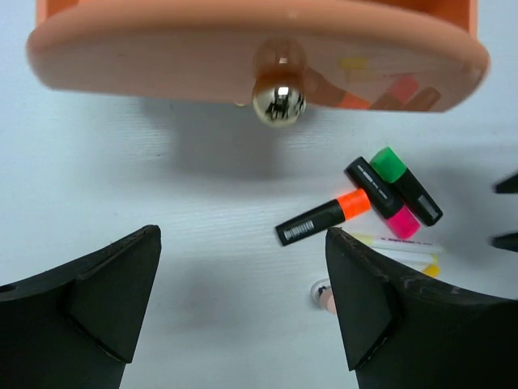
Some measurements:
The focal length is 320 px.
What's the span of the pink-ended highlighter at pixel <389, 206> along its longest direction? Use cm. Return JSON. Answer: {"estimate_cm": 10.7}
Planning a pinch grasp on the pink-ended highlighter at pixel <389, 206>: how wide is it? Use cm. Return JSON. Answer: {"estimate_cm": 2.6}
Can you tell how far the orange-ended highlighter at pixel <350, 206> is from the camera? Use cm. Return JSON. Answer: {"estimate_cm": 34.3}
